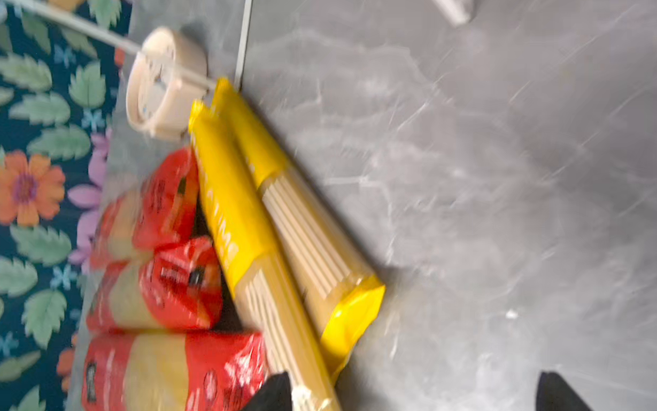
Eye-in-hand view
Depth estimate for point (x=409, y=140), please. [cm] approximately 26.5 cm
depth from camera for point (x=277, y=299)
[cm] approximately 28.9 cm
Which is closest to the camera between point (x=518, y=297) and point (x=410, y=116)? point (x=518, y=297)
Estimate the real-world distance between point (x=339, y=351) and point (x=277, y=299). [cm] approximately 6.0 cm
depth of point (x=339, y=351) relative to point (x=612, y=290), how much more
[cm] approximately 10.2 cm
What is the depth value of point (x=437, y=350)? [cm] approximately 23.1 cm
